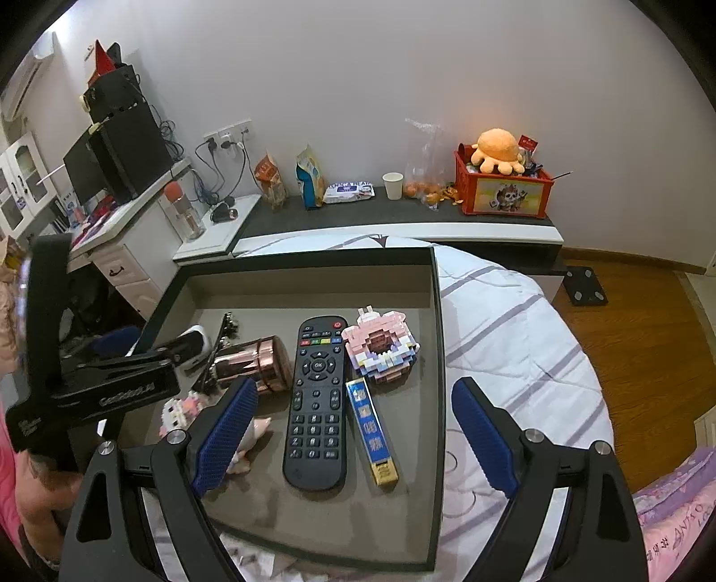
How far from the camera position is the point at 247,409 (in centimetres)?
10.1

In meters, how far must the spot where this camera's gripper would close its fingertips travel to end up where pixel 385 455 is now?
0.069

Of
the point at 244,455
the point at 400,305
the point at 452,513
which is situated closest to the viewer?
the point at 452,513

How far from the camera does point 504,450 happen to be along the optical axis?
0.065 metres

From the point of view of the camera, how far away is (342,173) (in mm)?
1018

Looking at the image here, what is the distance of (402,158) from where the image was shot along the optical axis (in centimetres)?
93.5

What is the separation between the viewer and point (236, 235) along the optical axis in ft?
3.143

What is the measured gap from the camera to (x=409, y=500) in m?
0.153

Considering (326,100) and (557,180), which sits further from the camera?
(557,180)

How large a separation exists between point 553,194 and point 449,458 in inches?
49.98

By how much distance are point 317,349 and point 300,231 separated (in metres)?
0.769

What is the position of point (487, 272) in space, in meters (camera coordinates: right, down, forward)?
(0.142, -0.036, 0.266)

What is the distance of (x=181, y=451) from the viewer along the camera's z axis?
6.3cm

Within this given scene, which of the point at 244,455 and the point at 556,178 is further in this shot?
the point at 556,178

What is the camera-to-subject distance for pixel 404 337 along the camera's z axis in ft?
0.678

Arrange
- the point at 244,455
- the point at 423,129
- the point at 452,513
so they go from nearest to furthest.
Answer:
the point at 452,513, the point at 244,455, the point at 423,129

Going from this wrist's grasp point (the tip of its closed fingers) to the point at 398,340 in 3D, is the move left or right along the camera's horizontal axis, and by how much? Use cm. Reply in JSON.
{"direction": "right", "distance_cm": 3.4}

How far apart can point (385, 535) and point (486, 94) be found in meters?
1.135

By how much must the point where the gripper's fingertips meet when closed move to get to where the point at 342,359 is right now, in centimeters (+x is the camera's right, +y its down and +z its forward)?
(-0.9, 0.5, 8.8)

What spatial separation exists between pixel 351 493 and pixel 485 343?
161 mm

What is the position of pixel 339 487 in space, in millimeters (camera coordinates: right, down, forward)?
(-9, 128, 166)

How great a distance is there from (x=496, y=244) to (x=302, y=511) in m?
0.866

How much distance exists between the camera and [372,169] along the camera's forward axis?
0.988 m

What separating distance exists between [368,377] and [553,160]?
1.191 m

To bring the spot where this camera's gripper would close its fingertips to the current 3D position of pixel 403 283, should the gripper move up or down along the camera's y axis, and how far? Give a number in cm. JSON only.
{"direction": "up", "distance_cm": 5.8}

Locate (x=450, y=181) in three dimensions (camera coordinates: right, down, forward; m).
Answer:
(0.389, -0.496, 0.965)

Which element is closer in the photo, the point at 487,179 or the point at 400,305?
the point at 400,305
